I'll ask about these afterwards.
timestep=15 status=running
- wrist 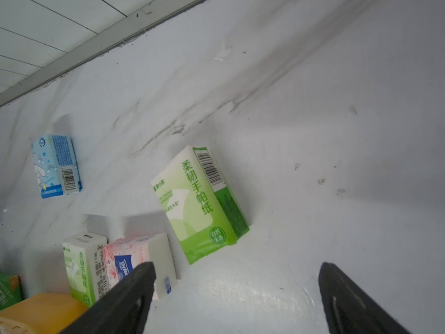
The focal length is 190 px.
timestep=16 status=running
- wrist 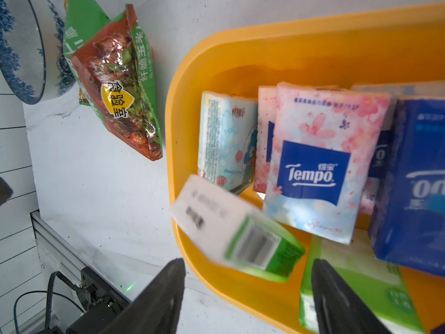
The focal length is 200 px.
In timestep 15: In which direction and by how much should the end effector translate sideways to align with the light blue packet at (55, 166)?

left by 22.8 cm

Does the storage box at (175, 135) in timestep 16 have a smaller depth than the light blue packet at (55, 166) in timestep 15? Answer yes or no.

yes

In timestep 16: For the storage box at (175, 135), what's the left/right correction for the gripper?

left by 5.0 cm

